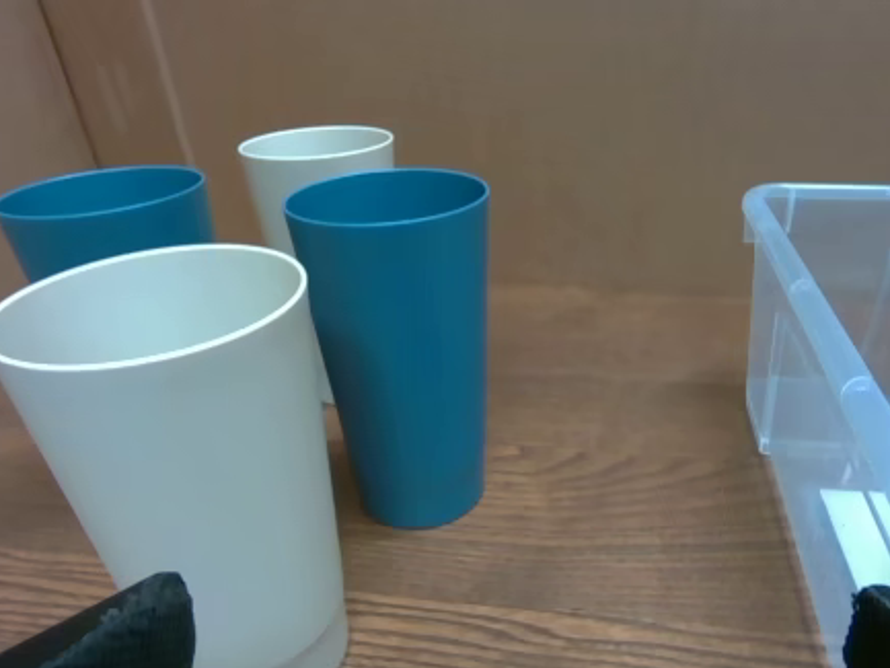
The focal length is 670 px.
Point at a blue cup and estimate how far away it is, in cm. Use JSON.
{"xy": [389, 338], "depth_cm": 28.3}
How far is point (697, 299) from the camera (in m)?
0.590
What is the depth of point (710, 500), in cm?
36.2
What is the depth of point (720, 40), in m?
0.501
